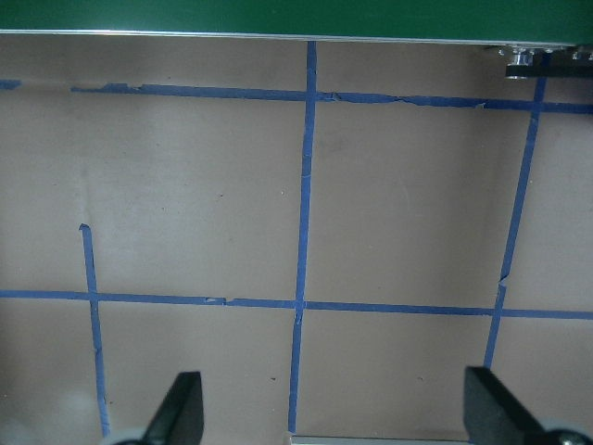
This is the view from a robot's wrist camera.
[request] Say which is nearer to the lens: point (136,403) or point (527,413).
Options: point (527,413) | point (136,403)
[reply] point (527,413)
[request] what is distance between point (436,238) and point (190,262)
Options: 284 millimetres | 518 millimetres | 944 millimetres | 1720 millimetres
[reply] 284 millimetres
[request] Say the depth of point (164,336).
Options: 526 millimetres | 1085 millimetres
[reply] 526 millimetres
